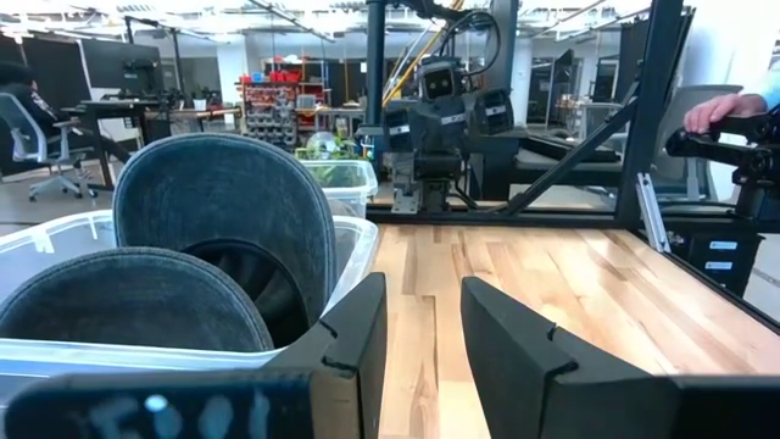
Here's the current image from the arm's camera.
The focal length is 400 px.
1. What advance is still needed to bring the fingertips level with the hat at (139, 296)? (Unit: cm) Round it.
7 centimeters.
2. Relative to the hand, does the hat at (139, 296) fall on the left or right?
Left.
